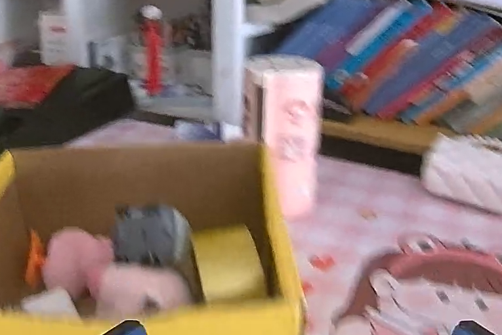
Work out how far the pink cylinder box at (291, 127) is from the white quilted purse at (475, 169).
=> 22.6 cm
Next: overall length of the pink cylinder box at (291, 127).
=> 14.1 cm
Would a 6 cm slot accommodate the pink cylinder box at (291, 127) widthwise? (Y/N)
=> N
